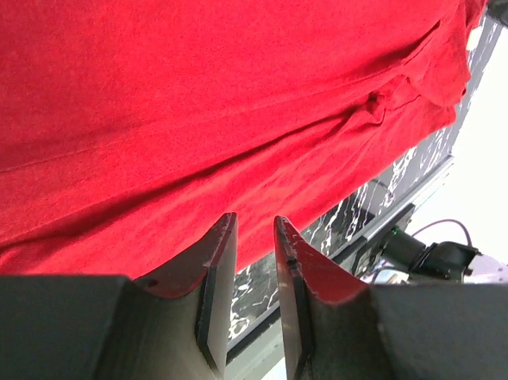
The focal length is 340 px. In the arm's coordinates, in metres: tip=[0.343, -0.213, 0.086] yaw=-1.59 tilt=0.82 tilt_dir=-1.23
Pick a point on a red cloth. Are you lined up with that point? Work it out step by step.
Red cloth: at (159, 100)
Where the gripper would land if lowered vertically: (169, 161)
Error right in the image: about -0.001 m
Error up in the image: about 0.036 m
Image right, in the arm's axes = (cos(yaw), sin(yaw)) = (cos(-1.59), sin(-1.59)) = (-0.019, -1.000)
Image up, in the arm's axes = (-sin(yaw), cos(yaw)) = (1.000, -0.019)
Move = error right * image right + error up * image up = -0.001 * (-0.019, -1.000) + 0.036 * (1.000, -0.019) = (0.036, 0.000) m
Goal = tip + move = (0.343, -0.213) + (0.036, 0.000) = (0.379, -0.213) m
Distance to move = sqrt(0.036^2 + 0.000^2) = 0.036 m
Lined up (within 0.02 m)? 0.036 >= 0.02, so no
